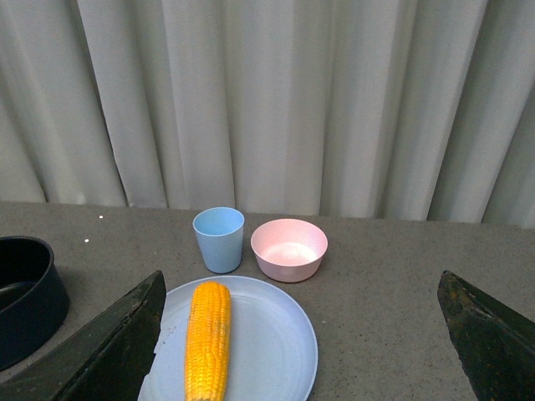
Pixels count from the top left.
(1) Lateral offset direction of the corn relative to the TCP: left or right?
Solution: Left, that's it.
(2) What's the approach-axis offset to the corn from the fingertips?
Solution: Roughly 181 millimeters.
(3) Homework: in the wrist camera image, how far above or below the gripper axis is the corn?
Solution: Offset is 239 millimeters down.
